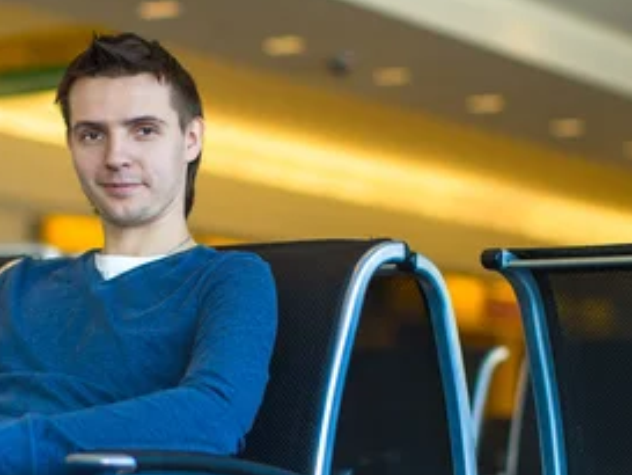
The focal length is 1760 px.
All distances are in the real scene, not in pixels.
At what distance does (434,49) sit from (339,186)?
6.81m

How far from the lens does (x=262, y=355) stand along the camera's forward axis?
2246 millimetres

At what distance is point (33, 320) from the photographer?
8.09 ft

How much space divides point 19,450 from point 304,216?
15.2 meters

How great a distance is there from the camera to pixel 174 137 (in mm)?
2513

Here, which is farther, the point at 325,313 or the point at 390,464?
the point at 390,464

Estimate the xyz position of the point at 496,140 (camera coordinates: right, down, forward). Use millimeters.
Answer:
(1723, -929, 17081)

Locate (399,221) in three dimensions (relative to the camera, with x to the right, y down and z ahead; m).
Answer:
(0.87, -0.17, 18.67)

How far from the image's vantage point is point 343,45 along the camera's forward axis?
11.2 meters

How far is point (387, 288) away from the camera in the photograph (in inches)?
99.4

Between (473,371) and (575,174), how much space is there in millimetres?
15525

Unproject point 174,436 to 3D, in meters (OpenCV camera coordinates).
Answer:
(-0.17, 0.24, 2.12)

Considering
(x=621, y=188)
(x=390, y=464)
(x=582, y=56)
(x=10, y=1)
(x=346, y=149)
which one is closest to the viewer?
(x=390, y=464)

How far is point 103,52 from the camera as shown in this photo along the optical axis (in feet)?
8.21

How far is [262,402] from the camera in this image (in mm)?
2353

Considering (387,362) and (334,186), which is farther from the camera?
(334,186)

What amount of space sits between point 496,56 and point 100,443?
9609 mm

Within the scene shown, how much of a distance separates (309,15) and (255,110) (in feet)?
16.2

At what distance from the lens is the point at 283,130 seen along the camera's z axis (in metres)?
16.5

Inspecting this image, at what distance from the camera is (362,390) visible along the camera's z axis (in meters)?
2.98

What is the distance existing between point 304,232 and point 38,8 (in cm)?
737

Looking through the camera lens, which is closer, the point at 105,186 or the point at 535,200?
the point at 105,186

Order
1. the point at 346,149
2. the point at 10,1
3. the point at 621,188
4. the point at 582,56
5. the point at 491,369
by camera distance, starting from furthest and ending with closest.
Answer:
the point at 621,188
the point at 346,149
the point at 582,56
the point at 10,1
the point at 491,369
